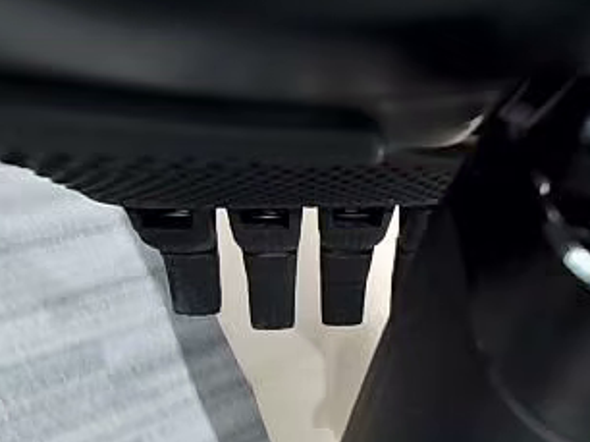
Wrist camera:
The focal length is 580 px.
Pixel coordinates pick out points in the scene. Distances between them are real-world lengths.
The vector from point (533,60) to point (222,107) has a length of 3.1 cm.
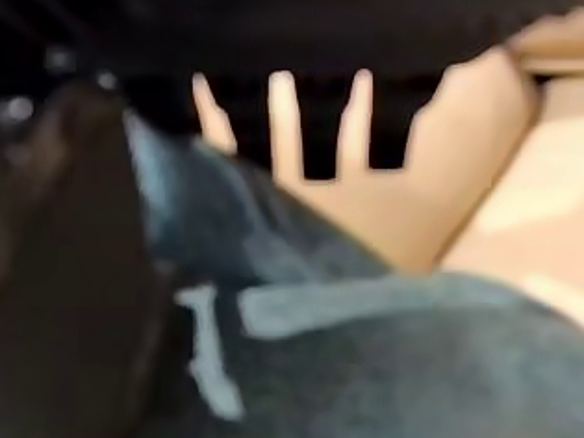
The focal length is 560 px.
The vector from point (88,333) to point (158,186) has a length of 3.7 cm.
